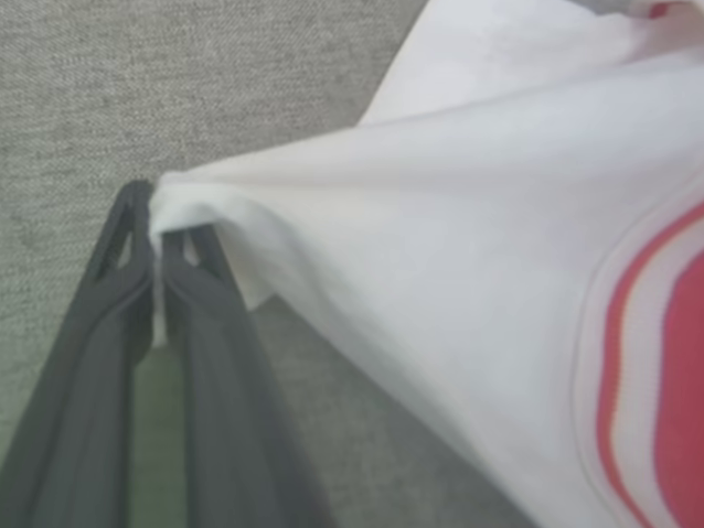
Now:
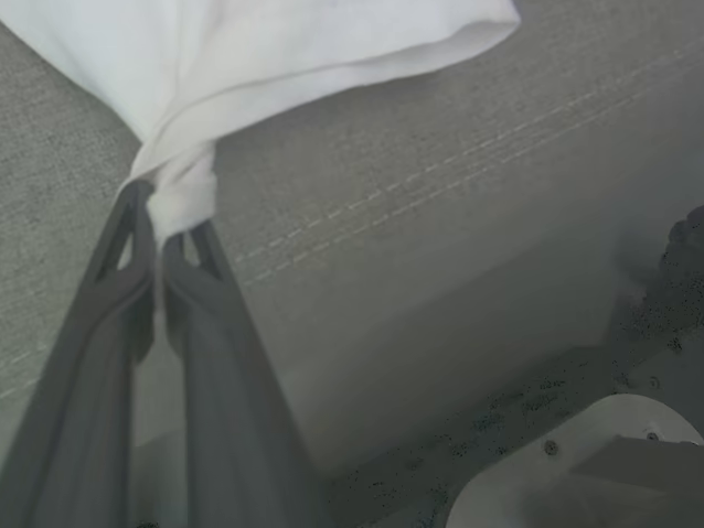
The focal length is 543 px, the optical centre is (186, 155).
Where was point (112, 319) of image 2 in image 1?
on the gripper
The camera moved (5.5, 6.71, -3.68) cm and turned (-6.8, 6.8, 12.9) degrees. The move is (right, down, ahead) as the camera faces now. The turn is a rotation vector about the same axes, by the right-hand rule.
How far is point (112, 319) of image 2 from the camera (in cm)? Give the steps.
Same point in image 1: it moves with the camera, so can't triangulate
Estimated depth ≈ 7.3 cm
